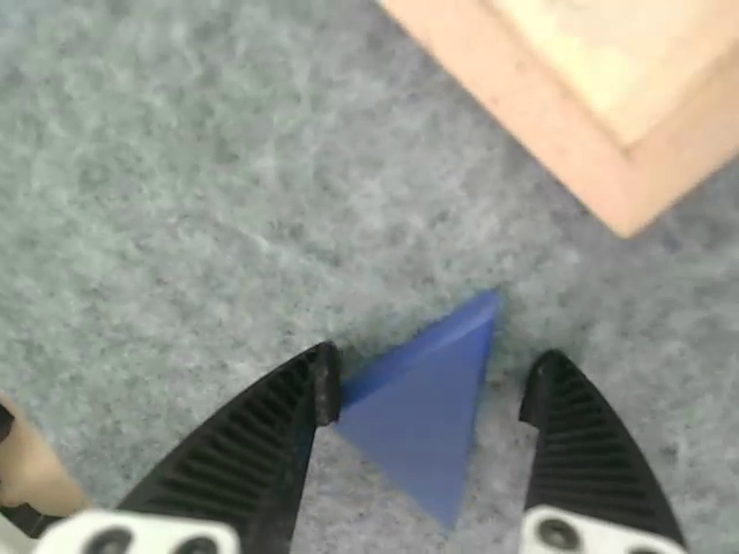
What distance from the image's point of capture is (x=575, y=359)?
0.115 m

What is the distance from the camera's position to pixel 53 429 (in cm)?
13.3

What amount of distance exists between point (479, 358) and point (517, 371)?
1.5 cm

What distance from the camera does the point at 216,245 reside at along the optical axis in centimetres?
10.7

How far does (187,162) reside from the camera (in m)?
0.099

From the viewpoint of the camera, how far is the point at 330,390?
0.111 metres

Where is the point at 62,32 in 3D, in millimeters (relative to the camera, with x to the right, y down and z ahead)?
(-55, -42, 89)

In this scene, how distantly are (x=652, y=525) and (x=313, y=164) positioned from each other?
8.1 centimetres

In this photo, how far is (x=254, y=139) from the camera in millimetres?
96

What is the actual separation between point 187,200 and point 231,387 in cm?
4.7

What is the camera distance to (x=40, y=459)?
141 millimetres

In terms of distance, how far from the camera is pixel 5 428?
13.5cm

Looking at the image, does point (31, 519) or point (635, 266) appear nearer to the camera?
point (635, 266)

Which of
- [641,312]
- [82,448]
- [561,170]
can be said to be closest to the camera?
[561,170]

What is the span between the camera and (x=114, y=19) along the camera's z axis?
88mm

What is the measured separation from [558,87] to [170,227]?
0.252ft

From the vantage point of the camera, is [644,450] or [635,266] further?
[644,450]

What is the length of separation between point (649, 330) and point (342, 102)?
0.258 ft

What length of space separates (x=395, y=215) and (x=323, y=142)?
19 mm

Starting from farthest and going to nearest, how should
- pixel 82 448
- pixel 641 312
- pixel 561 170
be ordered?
pixel 82 448 > pixel 641 312 > pixel 561 170

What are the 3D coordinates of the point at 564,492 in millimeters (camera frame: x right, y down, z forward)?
(29, 34, 82)

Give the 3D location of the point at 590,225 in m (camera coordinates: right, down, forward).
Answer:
(0.040, -0.010, 0.101)
